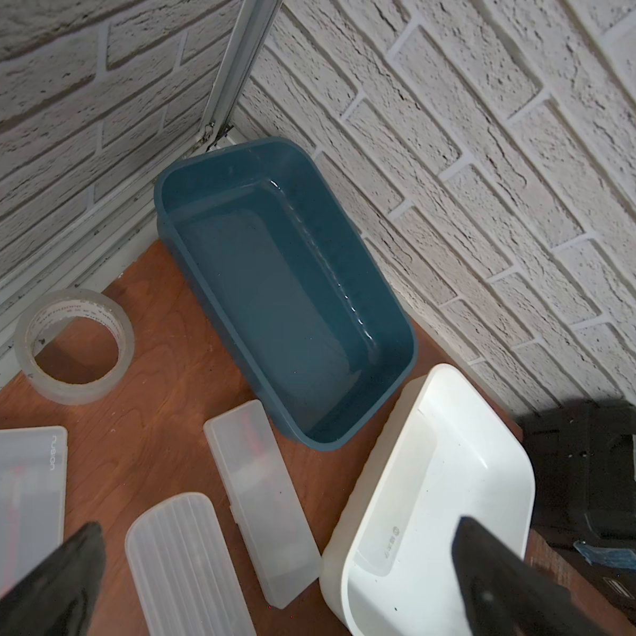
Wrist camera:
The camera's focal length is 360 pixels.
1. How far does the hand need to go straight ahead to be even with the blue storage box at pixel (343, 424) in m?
0.270 m.
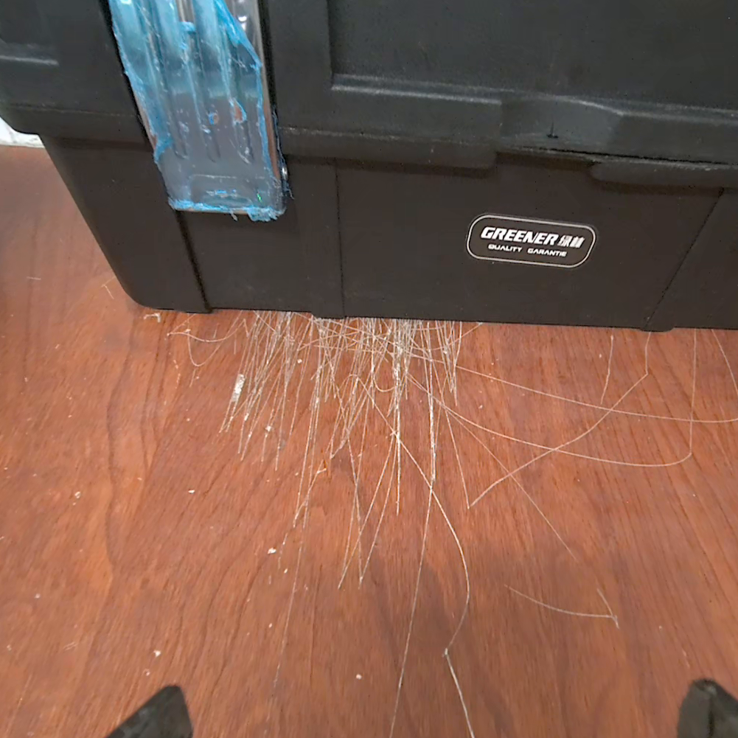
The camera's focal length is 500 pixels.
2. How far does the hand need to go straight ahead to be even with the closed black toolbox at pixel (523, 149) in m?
0.145 m.
